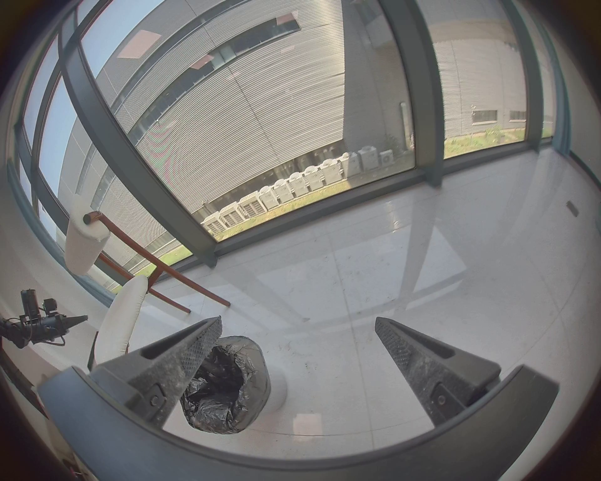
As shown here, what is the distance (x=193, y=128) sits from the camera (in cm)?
61.0

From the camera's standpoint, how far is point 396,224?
68.2 cm

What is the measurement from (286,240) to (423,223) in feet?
2.303

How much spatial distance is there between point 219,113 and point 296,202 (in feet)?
2.033

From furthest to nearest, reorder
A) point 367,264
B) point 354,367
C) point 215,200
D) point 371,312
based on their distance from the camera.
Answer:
1. point 215,200
2. point 367,264
3. point 371,312
4. point 354,367

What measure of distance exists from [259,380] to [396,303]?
470mm

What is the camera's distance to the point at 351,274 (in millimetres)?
625

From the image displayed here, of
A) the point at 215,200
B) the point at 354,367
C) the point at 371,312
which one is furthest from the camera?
the point at 215,200

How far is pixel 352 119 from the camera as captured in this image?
64.3 centimetres

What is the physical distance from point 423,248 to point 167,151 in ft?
4.365

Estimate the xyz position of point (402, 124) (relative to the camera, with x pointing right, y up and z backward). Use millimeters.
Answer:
(529, 608, -642)

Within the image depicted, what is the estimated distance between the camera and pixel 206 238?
1.036 metres

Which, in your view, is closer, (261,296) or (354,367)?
(354,367)

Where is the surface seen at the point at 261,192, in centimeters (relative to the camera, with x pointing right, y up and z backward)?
(-22.0, 27.9, -89.2)

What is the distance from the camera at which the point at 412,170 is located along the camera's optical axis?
0.804m

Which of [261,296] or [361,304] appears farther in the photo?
[261,296]

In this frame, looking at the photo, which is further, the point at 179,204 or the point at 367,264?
the point at 179,204

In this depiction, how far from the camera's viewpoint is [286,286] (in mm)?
713

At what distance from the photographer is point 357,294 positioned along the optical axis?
56.0 cm

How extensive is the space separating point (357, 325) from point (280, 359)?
0.297 metres

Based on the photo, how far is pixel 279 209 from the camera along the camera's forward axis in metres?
0.971

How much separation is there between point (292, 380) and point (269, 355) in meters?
0.126

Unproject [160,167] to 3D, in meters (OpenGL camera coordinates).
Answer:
(-0.814, 0.432, -0.706)
